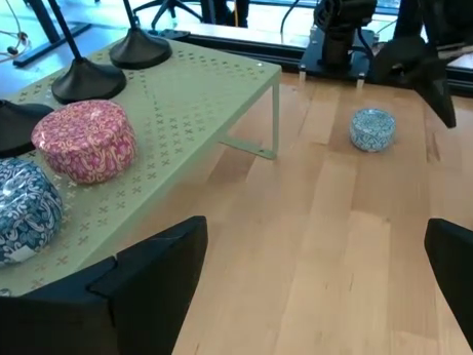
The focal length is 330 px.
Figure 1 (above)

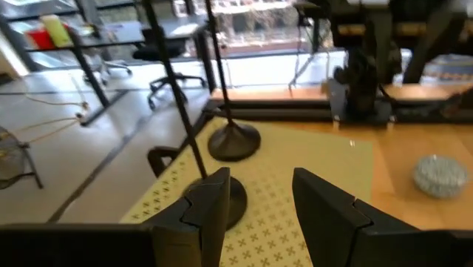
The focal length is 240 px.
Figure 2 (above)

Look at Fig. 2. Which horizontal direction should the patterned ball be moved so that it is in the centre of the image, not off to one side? left
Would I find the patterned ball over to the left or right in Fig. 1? left
